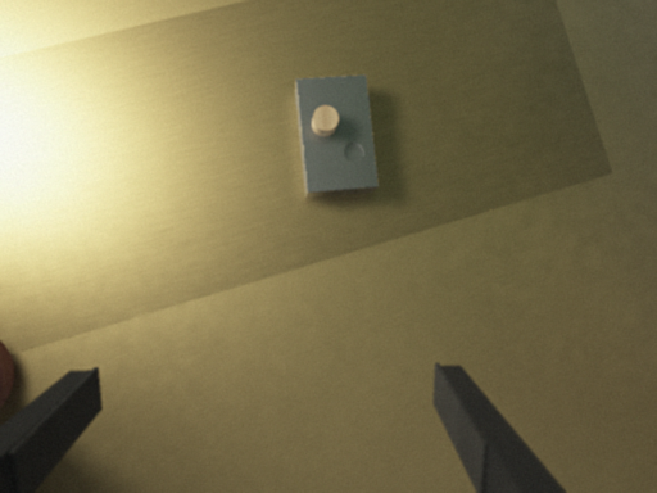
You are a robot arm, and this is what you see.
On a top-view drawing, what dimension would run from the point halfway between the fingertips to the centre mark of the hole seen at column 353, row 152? 16 cm
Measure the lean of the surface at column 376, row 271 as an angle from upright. 90°
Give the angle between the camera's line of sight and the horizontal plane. 83°
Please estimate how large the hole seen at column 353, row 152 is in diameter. 2 cm
